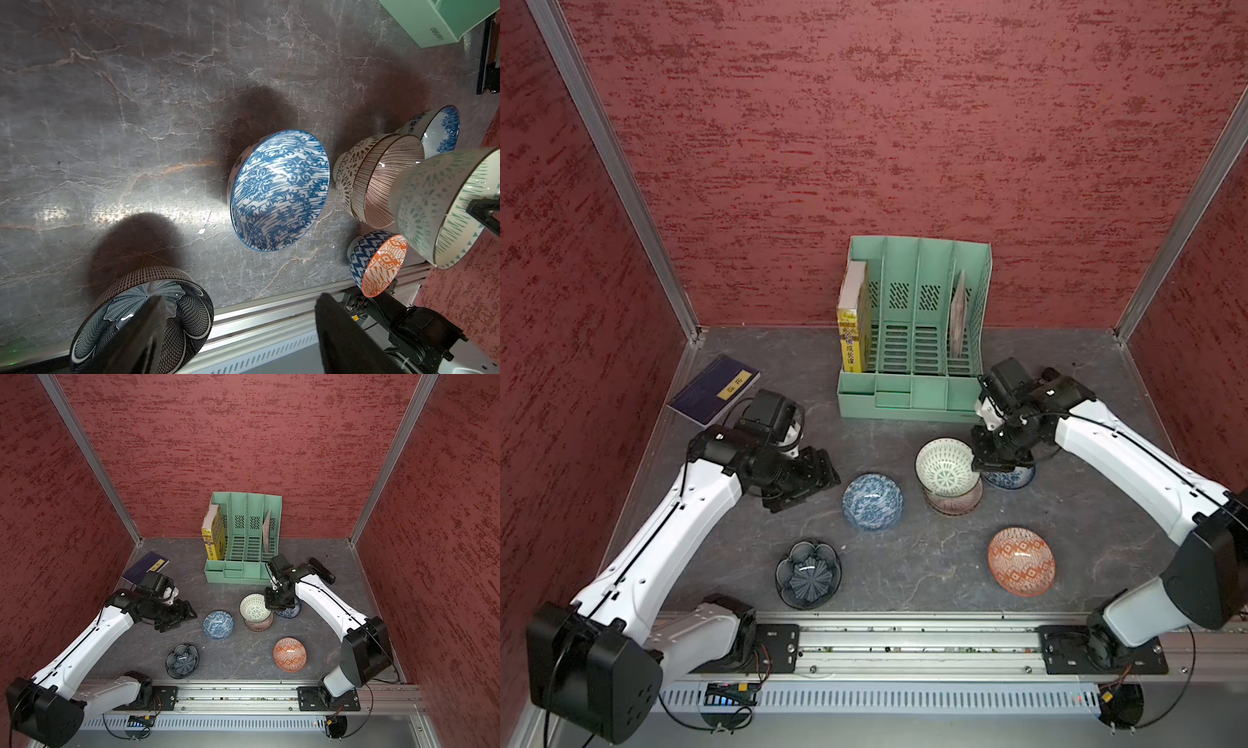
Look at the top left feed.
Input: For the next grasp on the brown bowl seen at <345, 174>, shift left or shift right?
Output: Right.
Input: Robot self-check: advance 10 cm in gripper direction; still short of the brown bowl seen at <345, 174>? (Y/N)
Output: Y.
